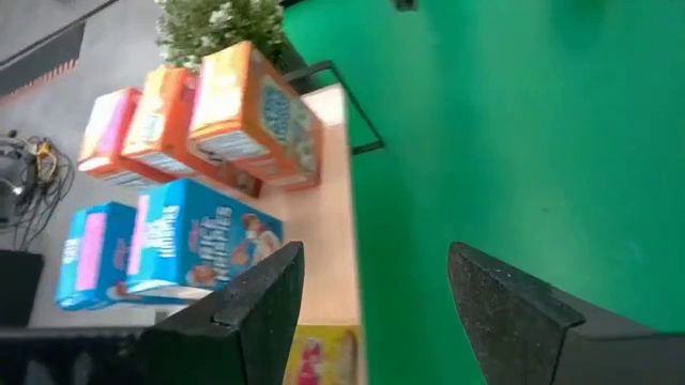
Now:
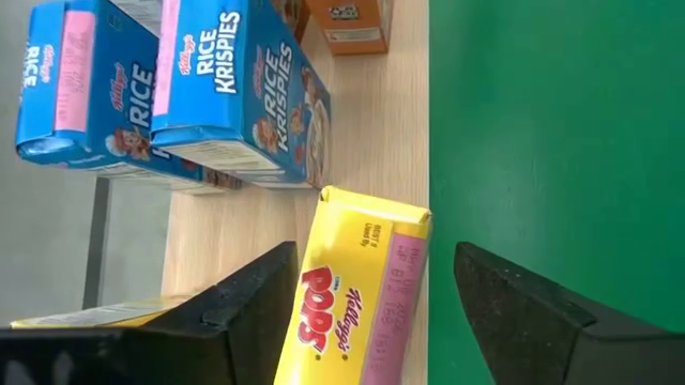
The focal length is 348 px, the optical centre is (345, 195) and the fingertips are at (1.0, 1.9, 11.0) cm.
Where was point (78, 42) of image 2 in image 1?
[93, 233]
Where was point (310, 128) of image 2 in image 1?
[256, 255]
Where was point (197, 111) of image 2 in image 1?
[151, 271]
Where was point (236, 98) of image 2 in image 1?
[174, 259]
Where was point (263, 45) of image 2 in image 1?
[199, 216]
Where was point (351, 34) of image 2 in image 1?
[287, 180]
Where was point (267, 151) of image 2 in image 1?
[202, 286]
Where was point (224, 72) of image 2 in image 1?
[167, 244]
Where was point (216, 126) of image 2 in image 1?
[162, 278]
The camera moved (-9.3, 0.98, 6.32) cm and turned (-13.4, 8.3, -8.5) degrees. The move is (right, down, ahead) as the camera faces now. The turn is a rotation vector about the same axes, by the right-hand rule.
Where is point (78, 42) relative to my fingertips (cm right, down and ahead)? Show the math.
Same point in image 1: (93, 233)
Lens distortion: small
With the camera's turn undone = (93, 233) rotated by (13.4, -8.3, 8.5) degrees = (5, 103)
Disparity in x = 5 − 78 = -73 px
Pixels from centre = 5 − 345 = -340 px
Depth = (focal length × move right − pixels from centre × move ahead) ÷ disparity = (348 × (-9.3) − (-340) × 6.32) ÷ (-73) = (-3236.4 − (-2148.8)) ÷ (-73) = -1087.6 ÷ (-73) = 14.9 cm
Right of the camera ≈ -11.6 cm
Down from the camera ≈ -6.7 cm
From the fingertips = (right, down, depth) − fingertips = (-11.6, -6.7, 14.9) − (1.0, 1.9, 11.0) = (-12.6, -8.6, 3.9) cm
Between the fingers? no
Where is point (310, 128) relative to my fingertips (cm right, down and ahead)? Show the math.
Same point in image 1: (256, 255)
Lens distortion: small
With the camera's turn undone = (256, 255) rotated by (13.4, -8.3, 8.5) degrees = (199, 156)
Disparity in x = 199 − 310 = -111 px
Pixels from centre = 199 − 345 = -146 px
Depth = (focal length × move right − pixels from centre × move ahead) ÷ disparity = (348 × (-9.3) − (-146) × 6.32) ÷ (-111) = (-3236.4 − (-922.72)) ÷ (-111) = -2313.68 ÷ (-111) = 20.8 cm
Right of the camera = (x − centre x) × depth ÷ focal length = (310 − 345) × 20.8 ÷ 348 = -2.1 cm
Down from the camera = (y − centre y) × depth ÷ focal length = (128 − 195) × 20.8 ÷ 348 = -4.0 cm
From the fingertips = (right, down, depth) − fingertips = (-2.1, -4.0, 20.8) − (1.0, 1.9, 11.0) = (-3.1, -5.9, 9.8) cm
Between the fingers? no
